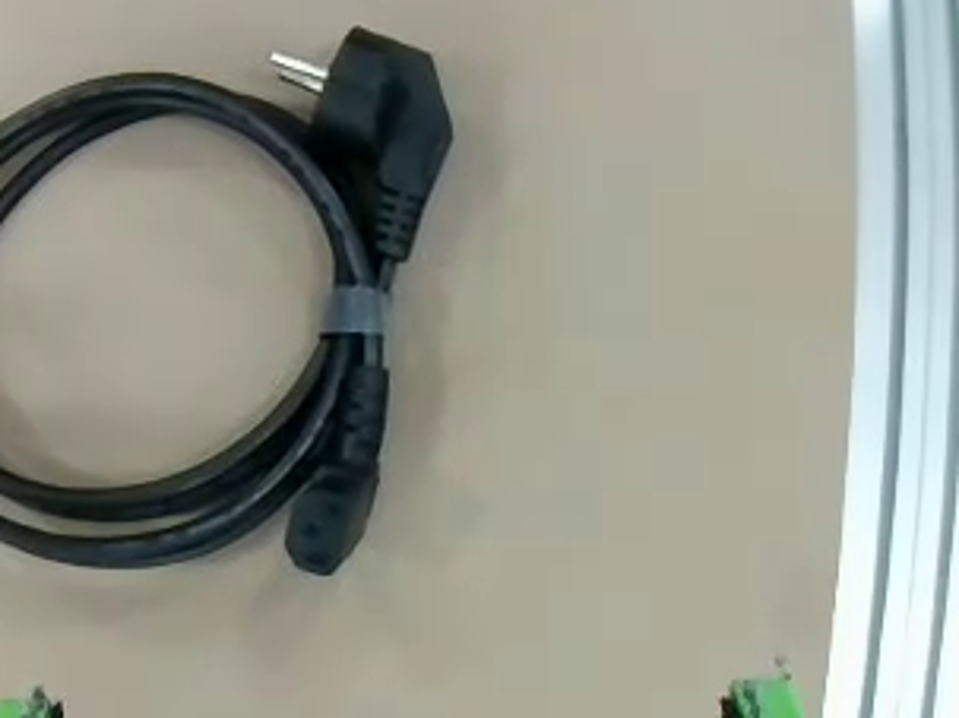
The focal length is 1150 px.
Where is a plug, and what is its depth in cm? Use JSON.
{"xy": [381, 128], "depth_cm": 30.7}
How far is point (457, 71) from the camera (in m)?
0.332
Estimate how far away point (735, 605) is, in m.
0.330
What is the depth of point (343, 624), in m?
0.334
